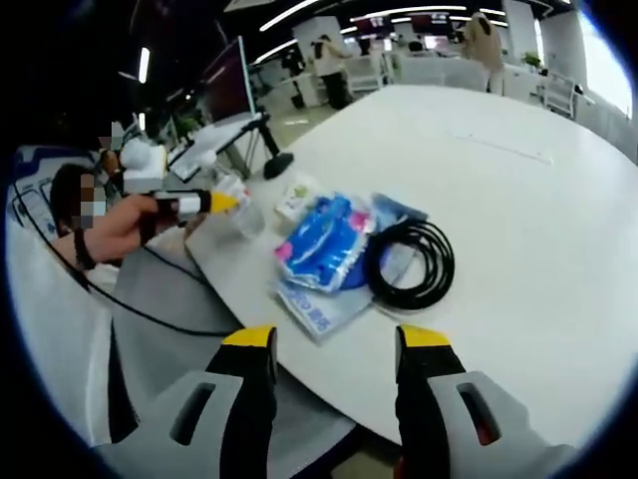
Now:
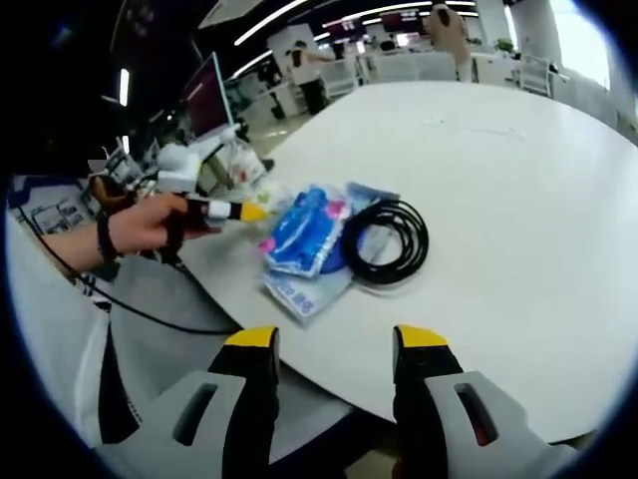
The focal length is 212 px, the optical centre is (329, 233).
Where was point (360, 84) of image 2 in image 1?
[384, 83]
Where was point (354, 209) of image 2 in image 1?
[379, 223]
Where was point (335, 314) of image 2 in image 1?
[351, 334]
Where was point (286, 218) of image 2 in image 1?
[306, 223]
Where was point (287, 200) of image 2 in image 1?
[307, 203]
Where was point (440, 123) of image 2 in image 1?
[468, 137]
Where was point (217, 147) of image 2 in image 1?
[236, 135]
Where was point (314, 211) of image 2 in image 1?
[337, 221]
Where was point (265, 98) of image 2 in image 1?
[286, 86]
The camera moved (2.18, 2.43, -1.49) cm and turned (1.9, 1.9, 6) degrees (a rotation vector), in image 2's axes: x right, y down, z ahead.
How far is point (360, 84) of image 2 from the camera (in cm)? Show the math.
Match in image 1: (384, 83)
Lens distortion: too large to triangulate
Depth by eye ≈ 246.9 cm
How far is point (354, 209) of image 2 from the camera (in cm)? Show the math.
Match in image 1: (379, 223)
Lens distortion: small
Without the rotation = (379, 223) rotated by (-1.9, -1.9, -6) degrees = (371, 225)
Disparity in x = 371 - 354 = 17 px
Pixels from centre = 371 - 329 = 42 px
Depth = (focal length × move right - pixels from centre × move ahead) / disparity = (212 × 2.18 - 42 × (-1.49)) / 17 = (462.16 - (-62.58)) / 17 = 524.74 / 17 = 30.9 cm
